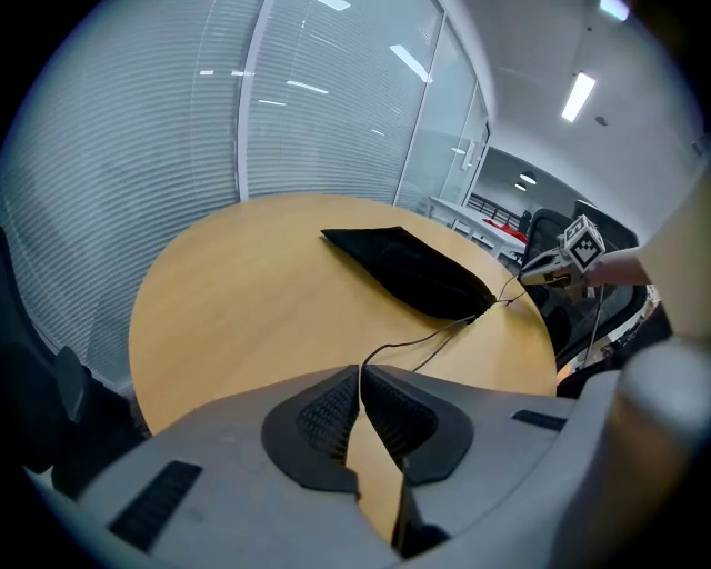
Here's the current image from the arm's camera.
**What's the depth to the spot at pixel (296, 147)?**
55.3 cm

**Estimate the distance from the camera to the spot at pixel (359, 319).**
21.2 cm

**Checking: how far is the spot at pixel (497, 210) from my camera right now?**
320.3 cm

**What's the distance to the spot at pixel (470, 347) from the camera position?**
20.6 cm

